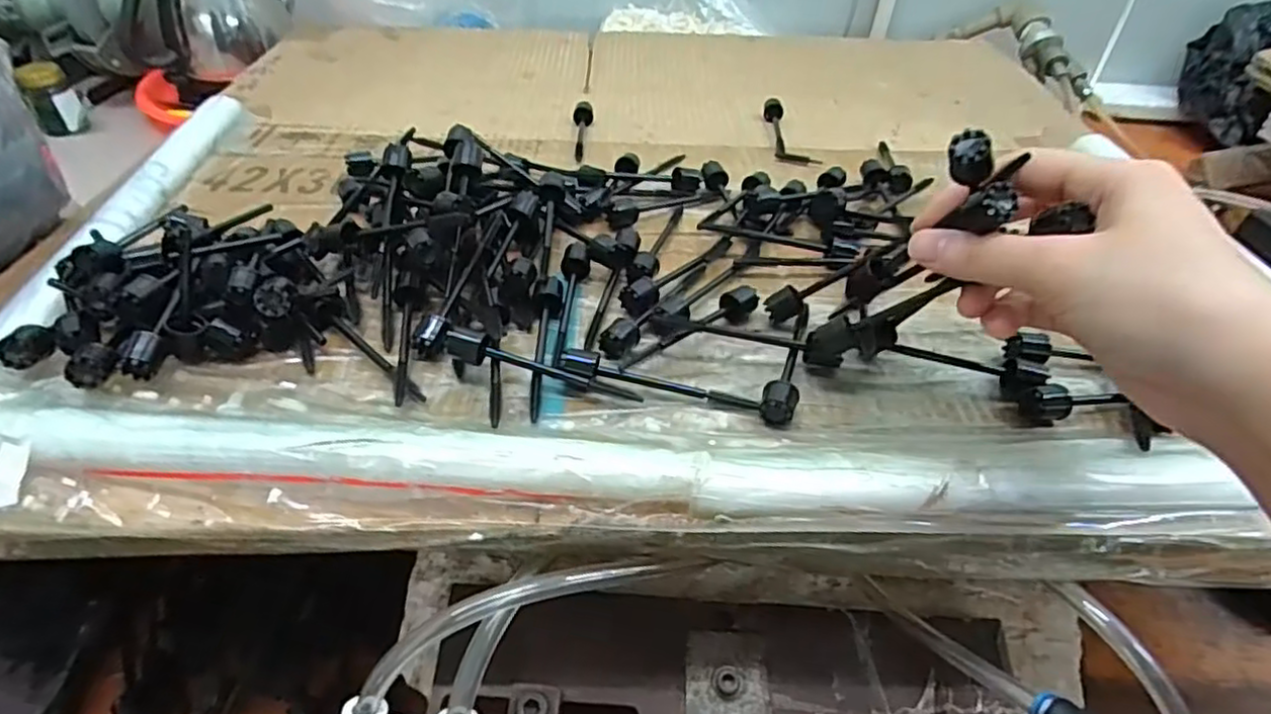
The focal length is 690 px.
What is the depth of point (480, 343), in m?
0.292
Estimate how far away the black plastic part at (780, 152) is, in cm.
51.7
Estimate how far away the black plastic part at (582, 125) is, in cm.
50.3
